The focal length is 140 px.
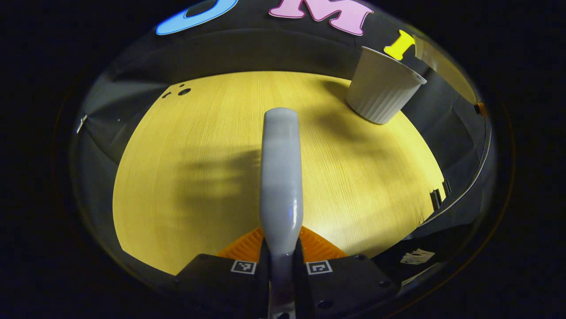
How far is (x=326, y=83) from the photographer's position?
16.98 inches

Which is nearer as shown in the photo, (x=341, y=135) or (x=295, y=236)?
(x=295, y=236)

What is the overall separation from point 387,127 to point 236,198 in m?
0.438

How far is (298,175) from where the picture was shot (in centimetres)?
11.1

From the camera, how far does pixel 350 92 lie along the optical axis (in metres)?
0.320

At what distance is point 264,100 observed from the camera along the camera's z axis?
322 mm

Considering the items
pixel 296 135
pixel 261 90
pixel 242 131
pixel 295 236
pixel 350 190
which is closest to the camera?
pixel 295 236

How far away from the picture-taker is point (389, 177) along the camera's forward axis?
0.234 m

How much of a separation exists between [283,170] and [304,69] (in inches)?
21.91

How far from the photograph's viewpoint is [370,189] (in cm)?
21.9

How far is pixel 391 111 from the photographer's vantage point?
26.3 centimetres

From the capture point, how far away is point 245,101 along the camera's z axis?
1.027ft

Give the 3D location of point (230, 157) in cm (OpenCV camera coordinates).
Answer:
(-8.7, -0.8, 22.4)

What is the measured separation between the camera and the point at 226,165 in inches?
8.47

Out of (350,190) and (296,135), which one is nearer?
(296,135)

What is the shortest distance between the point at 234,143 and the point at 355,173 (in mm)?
230

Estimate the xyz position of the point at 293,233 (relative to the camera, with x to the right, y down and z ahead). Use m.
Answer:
(0.008, 0.063, 0.097)

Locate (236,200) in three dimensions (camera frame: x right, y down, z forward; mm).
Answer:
(-65, 61, 188)

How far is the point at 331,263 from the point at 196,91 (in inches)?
20.71

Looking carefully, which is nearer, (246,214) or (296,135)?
(296,135)

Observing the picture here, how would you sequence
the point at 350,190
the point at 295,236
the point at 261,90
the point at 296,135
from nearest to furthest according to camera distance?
the point at 295,236
the point at 296,135
the point at 350,190
the point at 261,90

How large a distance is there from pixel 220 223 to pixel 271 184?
0.411 ft

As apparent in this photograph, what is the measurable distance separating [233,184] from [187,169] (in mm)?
91
